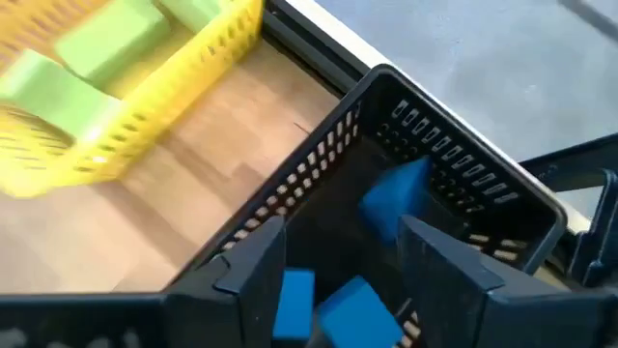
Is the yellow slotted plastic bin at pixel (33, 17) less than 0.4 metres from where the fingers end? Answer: Yep
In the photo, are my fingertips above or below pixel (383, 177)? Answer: Below
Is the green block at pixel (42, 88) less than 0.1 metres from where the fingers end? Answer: Nope
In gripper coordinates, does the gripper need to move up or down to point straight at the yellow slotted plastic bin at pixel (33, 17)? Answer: Up
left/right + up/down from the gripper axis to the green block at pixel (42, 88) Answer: 0.156 metres left / 0.041 metres up
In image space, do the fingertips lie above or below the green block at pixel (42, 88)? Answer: Below
